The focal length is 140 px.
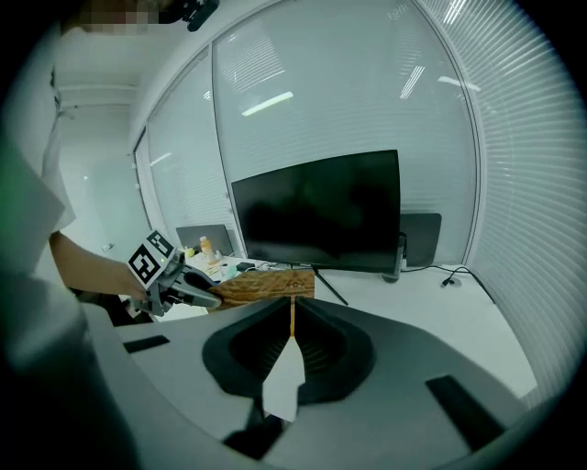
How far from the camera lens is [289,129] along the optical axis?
1.726 ft

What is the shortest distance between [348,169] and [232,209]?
2.223ft

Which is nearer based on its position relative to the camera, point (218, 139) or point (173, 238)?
point (218, 139)

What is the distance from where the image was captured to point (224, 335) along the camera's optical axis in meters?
0.048

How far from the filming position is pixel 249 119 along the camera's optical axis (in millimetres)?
565

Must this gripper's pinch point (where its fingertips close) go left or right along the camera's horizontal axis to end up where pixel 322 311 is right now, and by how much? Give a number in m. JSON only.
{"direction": "right", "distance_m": 0.024}

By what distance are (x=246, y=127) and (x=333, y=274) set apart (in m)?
0.837

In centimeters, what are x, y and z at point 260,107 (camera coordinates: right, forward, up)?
(-15.8, 52.5, 59.6)

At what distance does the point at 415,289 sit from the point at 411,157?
503mm

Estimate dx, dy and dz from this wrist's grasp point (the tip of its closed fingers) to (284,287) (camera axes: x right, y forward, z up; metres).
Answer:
(-0.012, 0.170, -0.063)

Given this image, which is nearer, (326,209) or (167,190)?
(326,209)

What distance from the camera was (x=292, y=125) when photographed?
515mm

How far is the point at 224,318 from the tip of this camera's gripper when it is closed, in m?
0.055

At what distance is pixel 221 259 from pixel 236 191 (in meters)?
0.572

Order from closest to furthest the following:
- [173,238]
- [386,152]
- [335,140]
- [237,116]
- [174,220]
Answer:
[386,152], [335,140], [237,116], [174,220], [173,238]

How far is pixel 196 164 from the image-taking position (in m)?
0.786

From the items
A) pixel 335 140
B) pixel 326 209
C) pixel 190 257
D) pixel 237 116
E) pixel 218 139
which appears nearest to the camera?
pixel 326 209

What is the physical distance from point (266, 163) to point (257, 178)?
0.594ft

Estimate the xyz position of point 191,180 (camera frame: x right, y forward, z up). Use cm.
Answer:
(-76.2, 85.8, 38.3)

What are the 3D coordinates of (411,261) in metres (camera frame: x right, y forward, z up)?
(0.507, 0.486, -0.126)

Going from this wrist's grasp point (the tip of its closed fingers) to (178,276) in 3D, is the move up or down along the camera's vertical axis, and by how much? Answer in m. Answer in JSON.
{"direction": "down", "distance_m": 0.033}

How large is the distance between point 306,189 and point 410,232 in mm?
443

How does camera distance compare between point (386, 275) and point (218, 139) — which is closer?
point (386, 275)

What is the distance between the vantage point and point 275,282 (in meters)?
0.275

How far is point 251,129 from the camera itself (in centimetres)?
58.2

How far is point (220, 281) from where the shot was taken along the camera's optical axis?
60.3cm

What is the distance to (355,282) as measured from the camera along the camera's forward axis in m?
0.528
